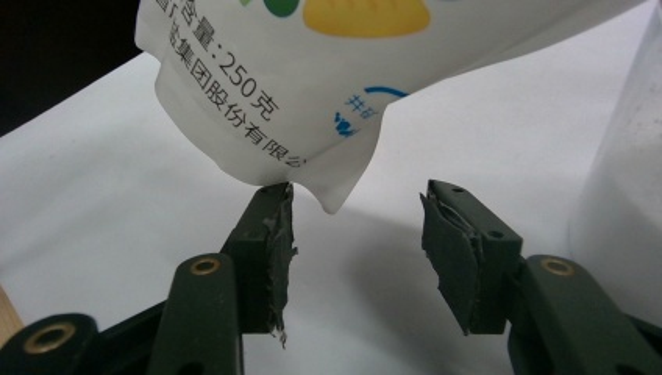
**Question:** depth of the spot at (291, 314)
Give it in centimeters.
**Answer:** 12.3 centimeters or so.

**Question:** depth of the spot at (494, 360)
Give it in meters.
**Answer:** The camera is 0.097 meters from the spot at (494, 360).

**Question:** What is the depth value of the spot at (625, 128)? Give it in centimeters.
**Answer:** Around 7.5 centimeters.

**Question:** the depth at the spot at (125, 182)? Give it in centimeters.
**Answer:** 21.1 centimeters or so.

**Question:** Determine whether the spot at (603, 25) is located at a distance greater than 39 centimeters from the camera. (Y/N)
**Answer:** N

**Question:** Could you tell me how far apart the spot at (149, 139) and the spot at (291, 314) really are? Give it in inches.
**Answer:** approx 7.1 inches

